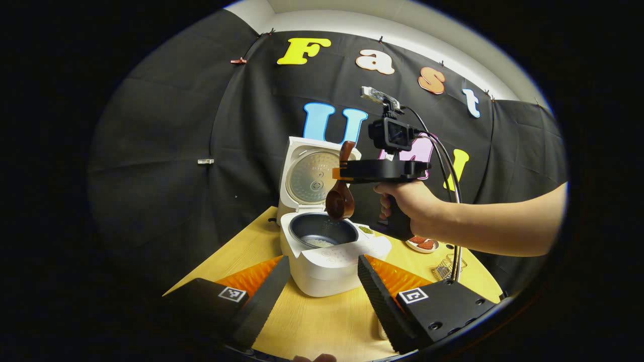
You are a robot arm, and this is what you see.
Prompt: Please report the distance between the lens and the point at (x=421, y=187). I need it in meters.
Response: 0.207 m

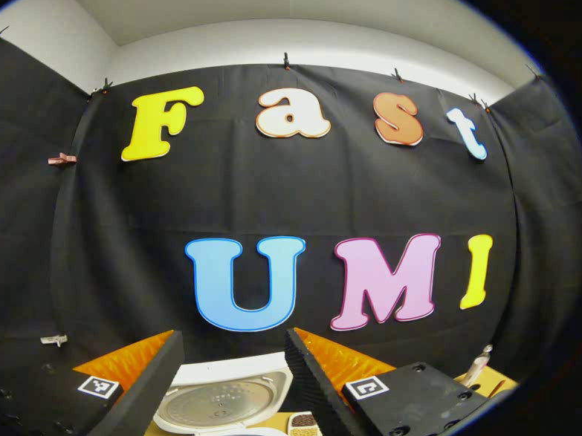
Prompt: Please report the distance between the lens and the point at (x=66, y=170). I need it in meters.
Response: 0.566 m

